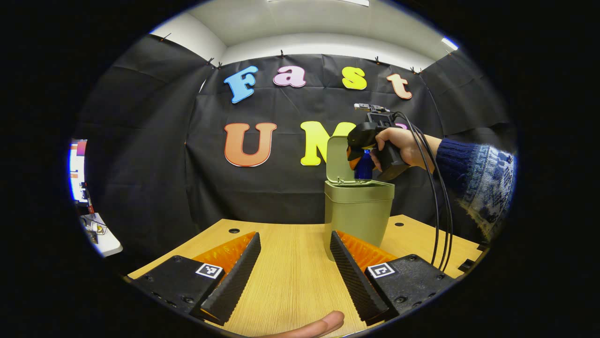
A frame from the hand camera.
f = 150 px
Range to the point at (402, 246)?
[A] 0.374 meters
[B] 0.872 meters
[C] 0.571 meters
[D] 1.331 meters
[A] 0.374 meters
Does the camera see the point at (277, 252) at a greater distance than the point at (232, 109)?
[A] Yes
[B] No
[B] No
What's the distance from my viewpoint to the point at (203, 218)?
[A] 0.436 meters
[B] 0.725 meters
[B] 0.725 meters
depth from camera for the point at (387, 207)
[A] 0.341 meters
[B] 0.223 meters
[A] 0.341 meters
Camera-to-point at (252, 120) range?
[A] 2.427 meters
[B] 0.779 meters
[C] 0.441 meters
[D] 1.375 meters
[B] 0.779 meters
